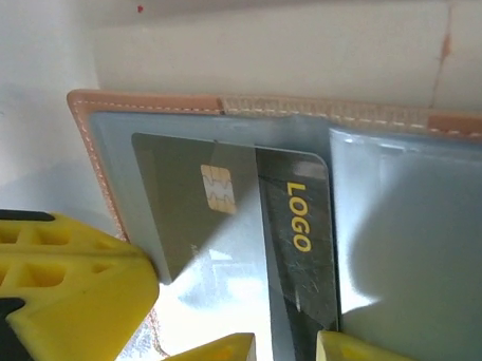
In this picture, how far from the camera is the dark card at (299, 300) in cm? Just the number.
9.1

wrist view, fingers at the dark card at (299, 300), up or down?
up

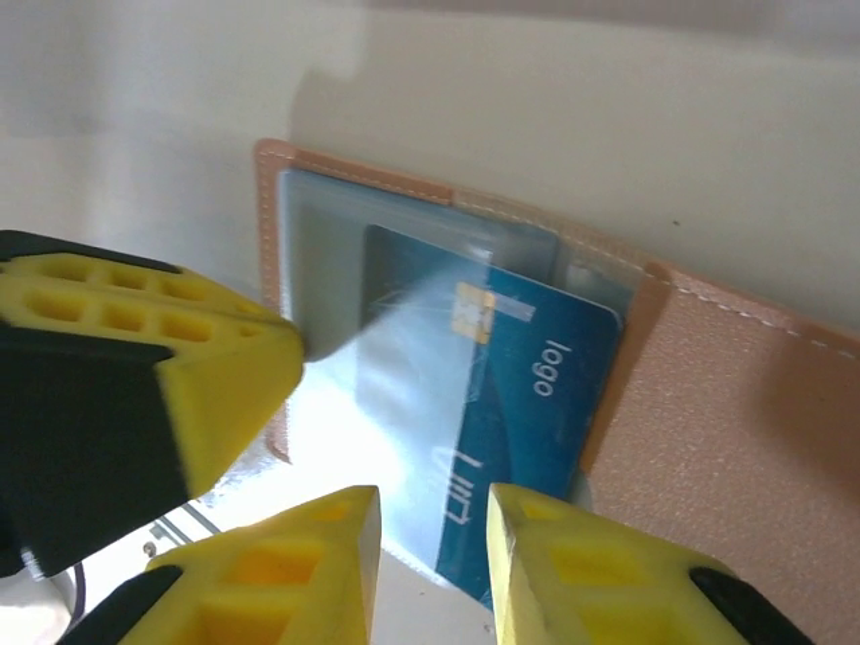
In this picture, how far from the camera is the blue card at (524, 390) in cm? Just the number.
10.4

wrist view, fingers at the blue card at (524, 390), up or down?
up

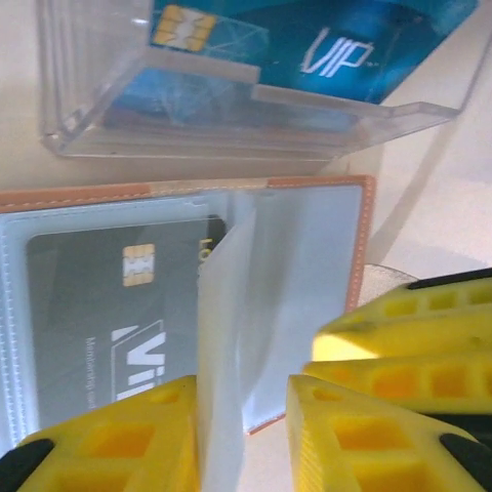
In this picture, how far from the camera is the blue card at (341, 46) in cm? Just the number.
10.1

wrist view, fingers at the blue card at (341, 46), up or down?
up

